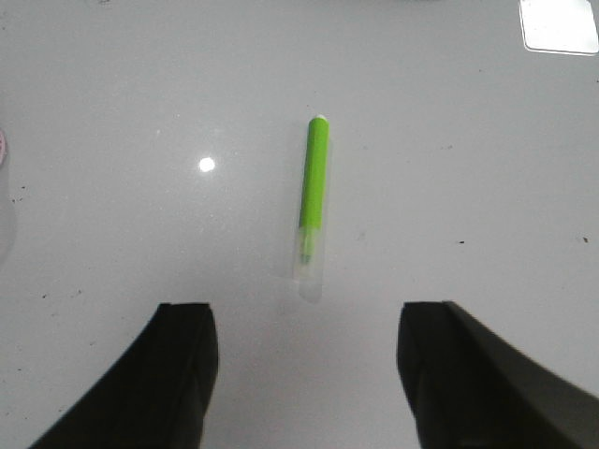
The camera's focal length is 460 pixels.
Question: I need the actual distance from pixel x=544, y=166 to pixel x=498, y=417, not the on-screen one. (in millimetres) Leave out the unit.
Answer: 331

Question: I need the actual distance from pixel x=136, y=69 to pixel x=51, y=196, not the on-screen one. (in millimetres) Leave out the unit.
Answer: 132

Question: I need the actual distance from pixel x=270, y=108 to pixel x=211, y=355, not the on-screen one. (in millimetres) Leave out the unit.
Answer: 304

Question: distance from camera to pixel x=136, y=69? (in millimetres) Leave out the unit.
Answer: 404

Question: Which one is more distant from the lens: pixel x=544, y=166 or pixel x=211, y=355?
Answer: pixel x=544, y=166

Question: Is pixel x=270, y=108 more distant from the camera than 490 mm? Answer yes or no.
Answer: No.

